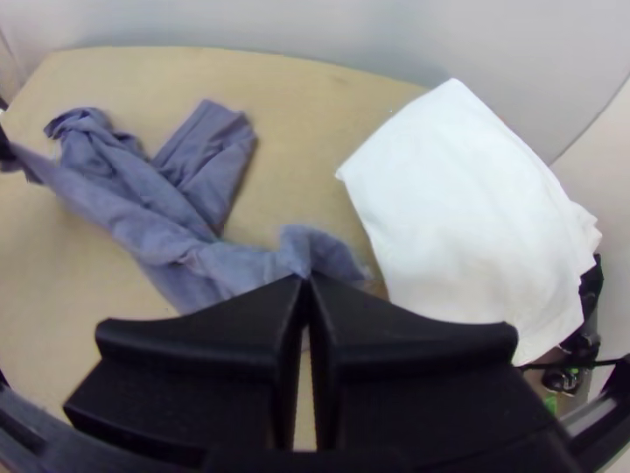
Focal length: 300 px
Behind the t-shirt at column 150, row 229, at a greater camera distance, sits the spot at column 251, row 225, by 0.054 m.
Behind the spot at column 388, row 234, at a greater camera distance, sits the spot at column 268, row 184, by 0.094 m.
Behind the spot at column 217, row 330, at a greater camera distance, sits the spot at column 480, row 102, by 0.247 m.
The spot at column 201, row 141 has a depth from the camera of 0.383 m.
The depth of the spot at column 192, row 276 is 0.315 m.
